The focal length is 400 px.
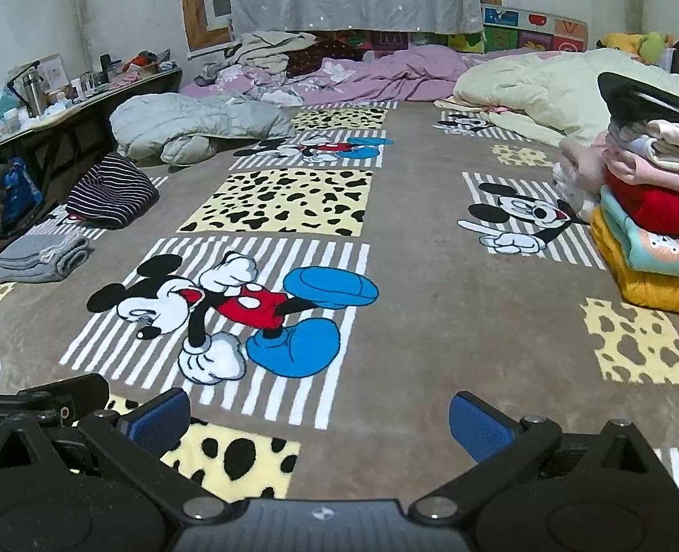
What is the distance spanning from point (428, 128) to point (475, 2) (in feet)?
3.038

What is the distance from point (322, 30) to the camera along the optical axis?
152.6cm

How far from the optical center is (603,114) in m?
0.742

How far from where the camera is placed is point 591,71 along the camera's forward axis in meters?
0.811

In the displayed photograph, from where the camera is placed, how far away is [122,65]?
1.724 meters

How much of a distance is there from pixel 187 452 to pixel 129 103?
1027 mm

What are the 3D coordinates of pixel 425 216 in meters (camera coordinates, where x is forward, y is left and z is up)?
(0.585, -0.130, 0.090)

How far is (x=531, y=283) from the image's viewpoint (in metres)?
0.442

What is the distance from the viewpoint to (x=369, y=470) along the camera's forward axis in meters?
0.276

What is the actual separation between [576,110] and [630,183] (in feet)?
1.901

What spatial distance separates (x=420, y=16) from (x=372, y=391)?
166.2 centimetres

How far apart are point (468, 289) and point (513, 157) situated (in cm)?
50.2

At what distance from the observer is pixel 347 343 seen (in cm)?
38.6

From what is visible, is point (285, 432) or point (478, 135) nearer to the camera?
point (285, 432)

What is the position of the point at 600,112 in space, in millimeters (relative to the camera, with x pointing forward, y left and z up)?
(747, -635, 404)

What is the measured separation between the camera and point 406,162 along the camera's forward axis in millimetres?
778

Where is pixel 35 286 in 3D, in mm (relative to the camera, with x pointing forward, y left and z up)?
(516, 502, -9)

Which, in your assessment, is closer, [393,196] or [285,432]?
[285,432]

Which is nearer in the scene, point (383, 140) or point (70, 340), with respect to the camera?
point (70, 340)

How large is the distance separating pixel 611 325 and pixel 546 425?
0.385m

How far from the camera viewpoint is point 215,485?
27.1cm

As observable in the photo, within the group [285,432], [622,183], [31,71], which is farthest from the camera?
[31,71]

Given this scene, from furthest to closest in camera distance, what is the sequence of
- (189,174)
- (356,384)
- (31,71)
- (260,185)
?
(31,71)
(189,174)
(260,185)
(356,384)
